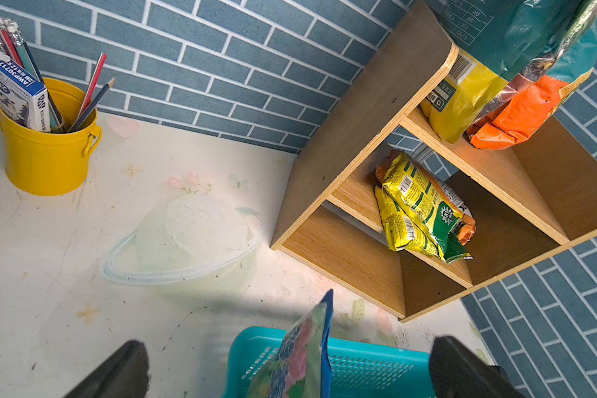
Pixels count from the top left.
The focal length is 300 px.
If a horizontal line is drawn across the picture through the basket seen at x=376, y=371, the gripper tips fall above it.
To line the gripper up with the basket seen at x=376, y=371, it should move 122 millimeters right and 338 millimeters down.
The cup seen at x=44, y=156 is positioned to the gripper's left.
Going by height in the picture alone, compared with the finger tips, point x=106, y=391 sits lower.
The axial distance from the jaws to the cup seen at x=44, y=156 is 271 millimeters.
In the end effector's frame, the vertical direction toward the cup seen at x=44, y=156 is down.
